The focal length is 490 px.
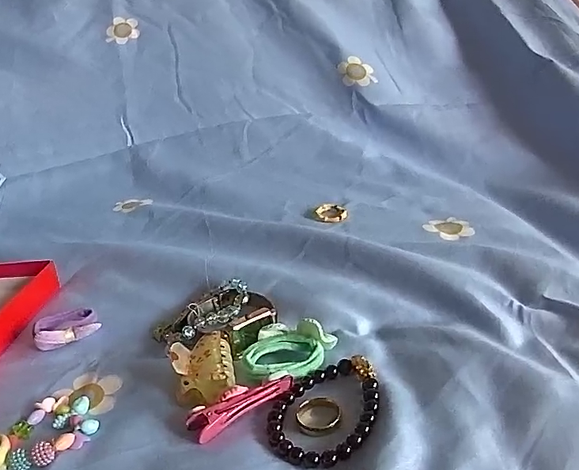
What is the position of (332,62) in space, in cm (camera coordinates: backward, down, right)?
(-61.3, -22.7, 6.5)

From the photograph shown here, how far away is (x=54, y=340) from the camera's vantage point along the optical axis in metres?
0.294

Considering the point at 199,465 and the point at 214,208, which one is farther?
the point at 214,208

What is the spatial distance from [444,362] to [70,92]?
59.2 centimetres

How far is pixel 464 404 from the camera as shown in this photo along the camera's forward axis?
0.727 feet

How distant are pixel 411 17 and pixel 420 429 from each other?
0.609 meters

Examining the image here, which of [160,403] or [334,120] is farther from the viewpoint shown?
[334,120]

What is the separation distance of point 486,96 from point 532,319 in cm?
41.1

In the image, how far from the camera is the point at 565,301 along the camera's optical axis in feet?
0.947

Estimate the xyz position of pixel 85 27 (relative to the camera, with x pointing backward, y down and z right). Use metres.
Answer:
(-0.622, -0.318, -0.271)

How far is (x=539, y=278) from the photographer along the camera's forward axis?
31.6 centimetres

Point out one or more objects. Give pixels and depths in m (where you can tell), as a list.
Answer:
- dark bead bracelet (325,411)
- green hair tie (284,352)
- pink hair clip (236,407): 0.229 m

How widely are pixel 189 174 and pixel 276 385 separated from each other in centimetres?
36.5

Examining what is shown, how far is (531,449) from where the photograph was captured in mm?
190

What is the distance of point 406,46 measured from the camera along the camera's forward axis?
637 millimetres

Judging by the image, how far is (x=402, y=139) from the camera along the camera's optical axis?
1.891ft

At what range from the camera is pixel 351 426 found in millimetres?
220

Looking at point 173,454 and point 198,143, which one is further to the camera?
point 198,143
